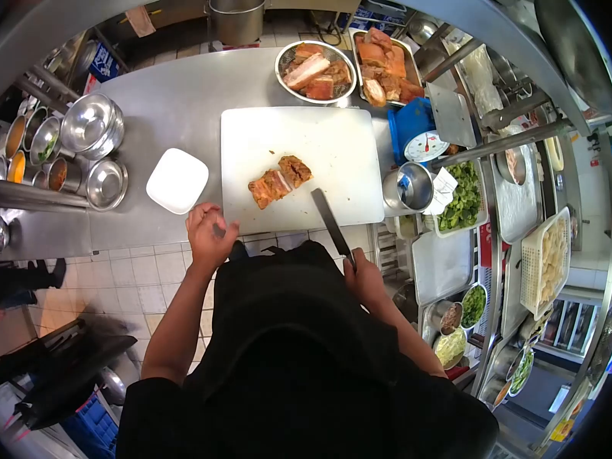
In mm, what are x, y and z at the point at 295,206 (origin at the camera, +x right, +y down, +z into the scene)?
(-28, -61, 613)

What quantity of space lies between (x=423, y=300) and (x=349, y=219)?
67.0 centimetres

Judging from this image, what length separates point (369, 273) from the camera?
49.9cm

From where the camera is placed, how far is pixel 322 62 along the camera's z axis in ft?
1.72

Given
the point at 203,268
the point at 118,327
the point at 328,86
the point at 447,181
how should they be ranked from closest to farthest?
the point at 203,268 → the point at 328,86 → the point at 447,181 → the point at 118,327

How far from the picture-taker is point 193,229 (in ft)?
1.43

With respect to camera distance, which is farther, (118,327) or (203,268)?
(118,327)

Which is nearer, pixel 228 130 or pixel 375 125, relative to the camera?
pixel 228 130

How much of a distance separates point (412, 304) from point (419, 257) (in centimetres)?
59.9

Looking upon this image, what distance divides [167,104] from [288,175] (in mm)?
439

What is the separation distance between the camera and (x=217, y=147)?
57.8cm

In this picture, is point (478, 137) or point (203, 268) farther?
point (478, 137)

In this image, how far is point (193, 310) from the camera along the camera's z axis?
400 millimetres

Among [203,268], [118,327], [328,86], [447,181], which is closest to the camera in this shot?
[203,268]

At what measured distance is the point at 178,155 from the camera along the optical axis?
510mm

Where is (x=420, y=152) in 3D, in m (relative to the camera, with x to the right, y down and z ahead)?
(0.367, -0.235, 0.654)

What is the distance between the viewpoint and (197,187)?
534 mm

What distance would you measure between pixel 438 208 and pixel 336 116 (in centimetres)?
43.6

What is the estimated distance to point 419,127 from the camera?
56.6 cm

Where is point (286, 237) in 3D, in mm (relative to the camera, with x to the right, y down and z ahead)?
(-120, 48, 1468)

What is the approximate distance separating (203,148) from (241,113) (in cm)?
14.4

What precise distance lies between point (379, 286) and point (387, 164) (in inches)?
15.13

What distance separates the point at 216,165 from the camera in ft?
1.90
